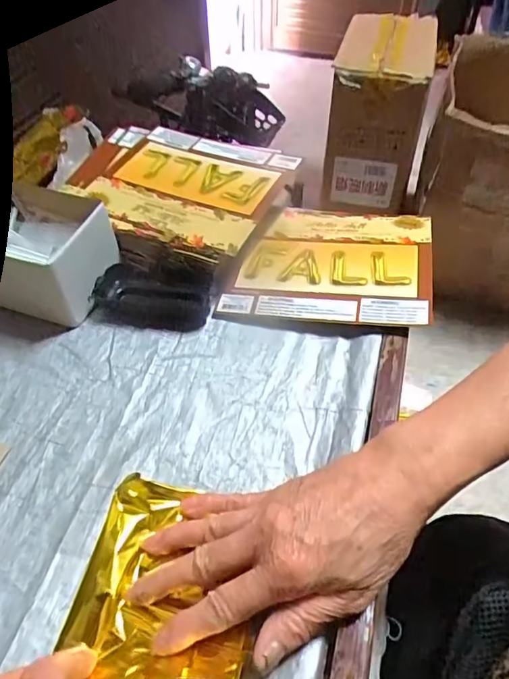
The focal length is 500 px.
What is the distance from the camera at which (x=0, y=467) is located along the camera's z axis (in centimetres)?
37.3

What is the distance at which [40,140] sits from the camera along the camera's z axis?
1.922ft

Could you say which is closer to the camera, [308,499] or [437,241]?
[308,499]

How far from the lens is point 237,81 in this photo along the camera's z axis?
0.962 meters

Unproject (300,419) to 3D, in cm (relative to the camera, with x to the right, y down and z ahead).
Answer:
(3.6, 6.3, 39.0)

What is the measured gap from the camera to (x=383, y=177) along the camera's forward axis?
4.877 ft

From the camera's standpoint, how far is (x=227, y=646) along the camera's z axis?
0.921ft

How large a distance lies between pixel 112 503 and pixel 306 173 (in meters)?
1.758

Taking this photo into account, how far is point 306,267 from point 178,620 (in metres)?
0.319

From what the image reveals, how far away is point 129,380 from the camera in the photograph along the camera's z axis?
42.2 cm

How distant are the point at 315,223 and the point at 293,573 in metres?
0.368

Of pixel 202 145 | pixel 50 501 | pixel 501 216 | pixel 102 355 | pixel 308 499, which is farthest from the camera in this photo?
pixel 501 216

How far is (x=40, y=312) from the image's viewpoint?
469mm

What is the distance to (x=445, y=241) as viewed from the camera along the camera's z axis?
1250 mm

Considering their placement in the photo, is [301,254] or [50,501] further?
[301,254]

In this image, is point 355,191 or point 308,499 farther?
point 355,191

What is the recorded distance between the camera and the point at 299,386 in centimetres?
41.2

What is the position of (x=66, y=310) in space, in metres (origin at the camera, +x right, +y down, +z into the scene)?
(-0.176, -0.027, 0.462)

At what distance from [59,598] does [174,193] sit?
1.239 feet

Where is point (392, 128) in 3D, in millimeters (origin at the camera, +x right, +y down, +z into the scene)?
(384, -587, 1378)

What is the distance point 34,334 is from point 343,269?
0.298 metres

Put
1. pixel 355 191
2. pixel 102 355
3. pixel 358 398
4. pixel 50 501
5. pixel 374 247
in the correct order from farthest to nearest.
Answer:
pixel 355 191
pixel 374 247
pixel 102 355
pixel 358 398
pixel 50 501

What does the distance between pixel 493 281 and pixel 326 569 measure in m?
1.175
